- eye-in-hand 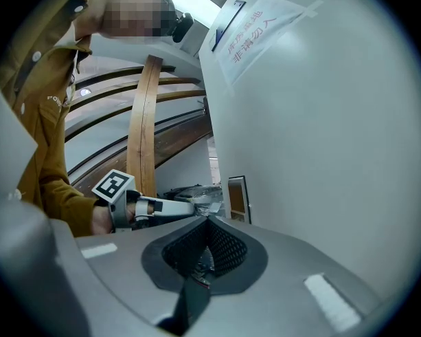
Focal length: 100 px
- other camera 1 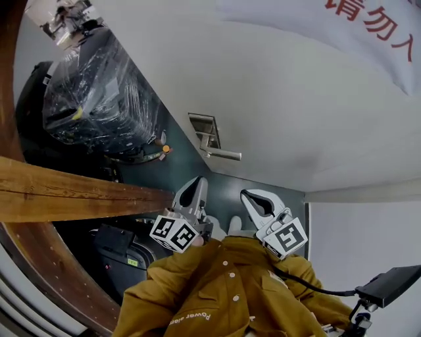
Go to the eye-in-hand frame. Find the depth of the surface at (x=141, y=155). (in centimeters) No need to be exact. 50
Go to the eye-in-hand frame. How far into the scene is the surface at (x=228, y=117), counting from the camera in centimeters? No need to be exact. 31
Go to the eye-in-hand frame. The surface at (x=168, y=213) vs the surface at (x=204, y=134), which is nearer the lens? surface at (x=168, y=213)
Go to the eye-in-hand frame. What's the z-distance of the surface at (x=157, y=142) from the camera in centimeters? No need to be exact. 72
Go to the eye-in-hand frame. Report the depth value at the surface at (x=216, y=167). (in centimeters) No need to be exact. 307
